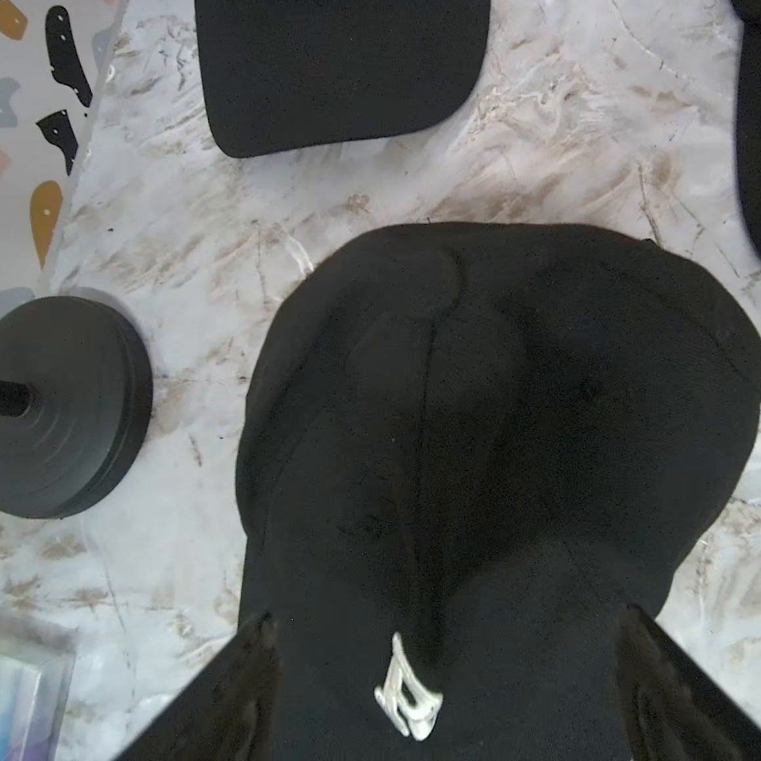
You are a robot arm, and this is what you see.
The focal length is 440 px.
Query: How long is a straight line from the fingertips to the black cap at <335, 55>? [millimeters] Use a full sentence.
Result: The black cap at <335, 55> lies roughly 249 mm from the fingertips.
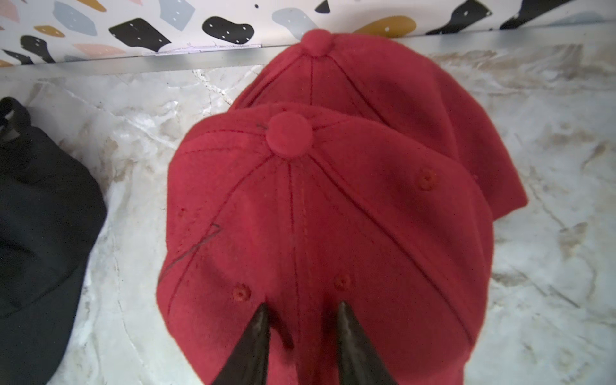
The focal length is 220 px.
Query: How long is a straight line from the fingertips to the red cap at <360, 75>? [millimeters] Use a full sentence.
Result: The red cap at <360, 75> lies roughly 106 mm from the fingertips.
